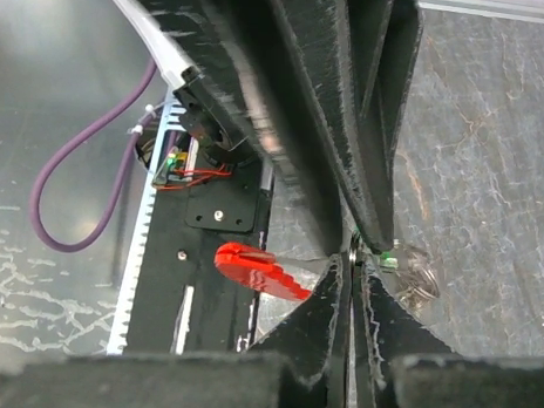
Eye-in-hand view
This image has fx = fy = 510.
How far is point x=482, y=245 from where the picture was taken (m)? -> About 0.512 meters.
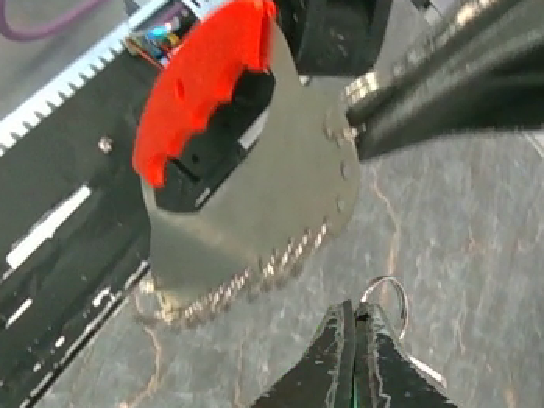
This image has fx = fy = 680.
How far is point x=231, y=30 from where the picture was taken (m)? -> About 0.210 meters.
